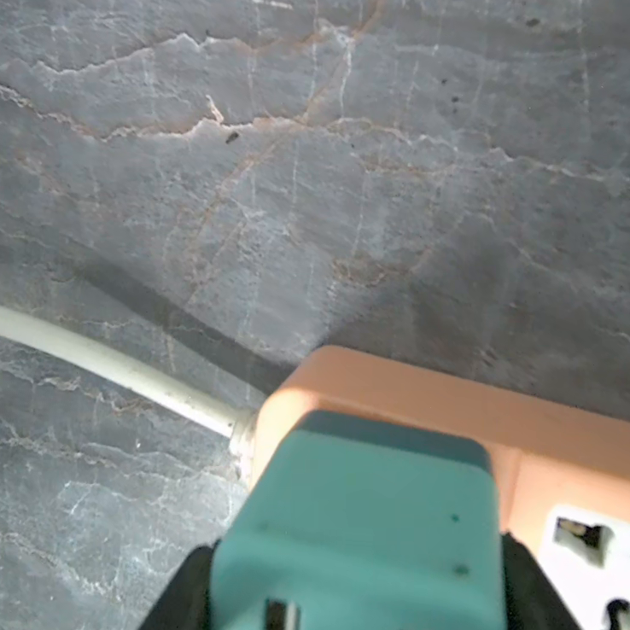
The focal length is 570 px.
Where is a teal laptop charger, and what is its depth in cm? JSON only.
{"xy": [358, 555], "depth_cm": 7.8}
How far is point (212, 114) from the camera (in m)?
0.16
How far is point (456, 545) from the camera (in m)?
0.08
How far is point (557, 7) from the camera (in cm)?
13.1
